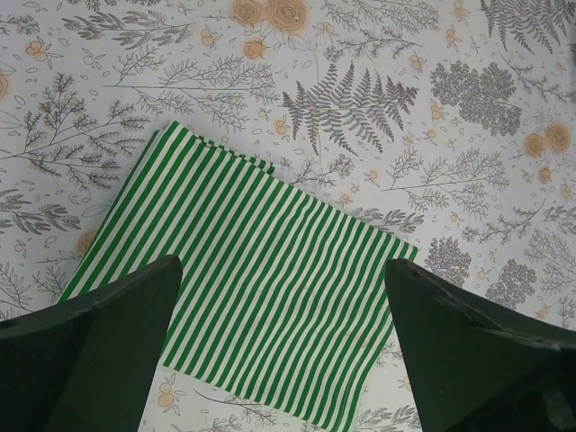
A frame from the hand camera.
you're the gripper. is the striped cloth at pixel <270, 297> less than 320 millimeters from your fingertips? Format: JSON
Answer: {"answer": true}
